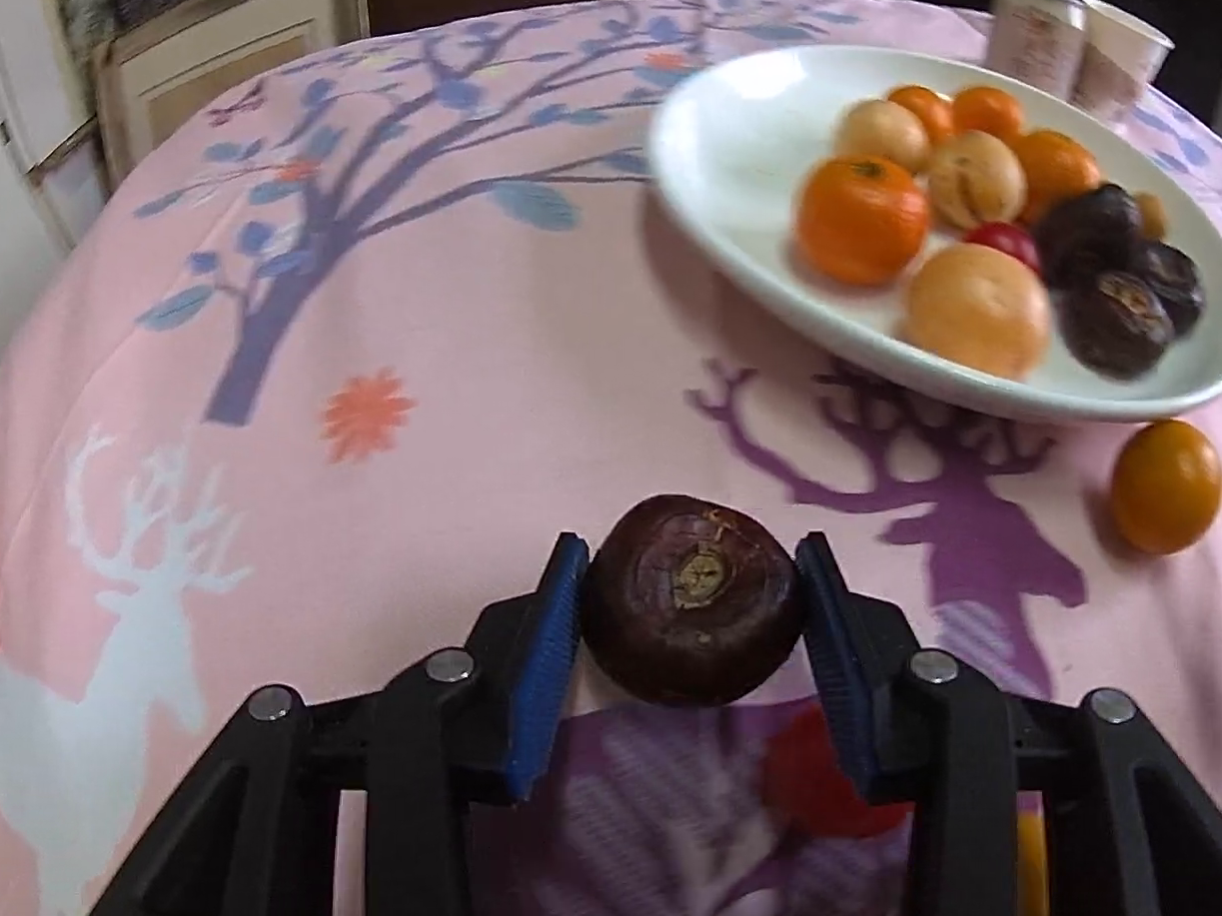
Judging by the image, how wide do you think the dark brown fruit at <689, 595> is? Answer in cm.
3.9
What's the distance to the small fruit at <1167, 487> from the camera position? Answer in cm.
12.3
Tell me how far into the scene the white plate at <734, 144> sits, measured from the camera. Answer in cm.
24.4
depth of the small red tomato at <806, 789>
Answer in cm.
10.2
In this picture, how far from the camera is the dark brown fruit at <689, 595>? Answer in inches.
4.0
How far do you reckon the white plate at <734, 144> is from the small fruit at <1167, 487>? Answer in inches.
8.2
